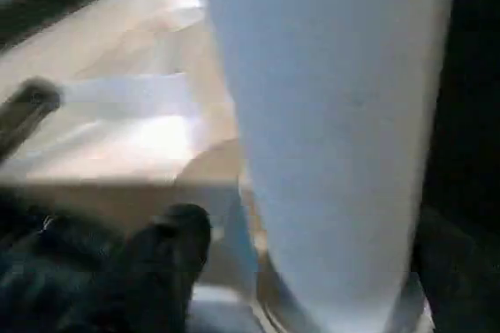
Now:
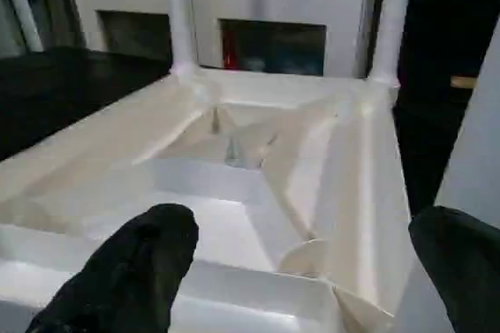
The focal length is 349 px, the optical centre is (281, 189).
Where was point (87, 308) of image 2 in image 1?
on the gripper
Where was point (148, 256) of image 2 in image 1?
on the gripper
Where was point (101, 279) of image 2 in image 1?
on the gripper
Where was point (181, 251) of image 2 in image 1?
on the gripper
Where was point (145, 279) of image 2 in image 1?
on the gripper
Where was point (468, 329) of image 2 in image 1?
on the gripper
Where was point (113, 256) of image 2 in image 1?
on the gripper
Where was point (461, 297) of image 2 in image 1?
on the gripper
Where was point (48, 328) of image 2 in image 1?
on the gripper
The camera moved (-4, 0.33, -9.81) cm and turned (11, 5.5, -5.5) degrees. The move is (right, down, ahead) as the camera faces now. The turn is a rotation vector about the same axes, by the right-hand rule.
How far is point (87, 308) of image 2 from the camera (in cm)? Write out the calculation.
In image 1: it moves with the camera, so can't triangulate
Depth ≈ 6.0 cm
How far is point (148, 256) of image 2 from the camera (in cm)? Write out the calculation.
In image 1: it moves with the camera, so can't triangulate
Depth ≈ 7.4 cm
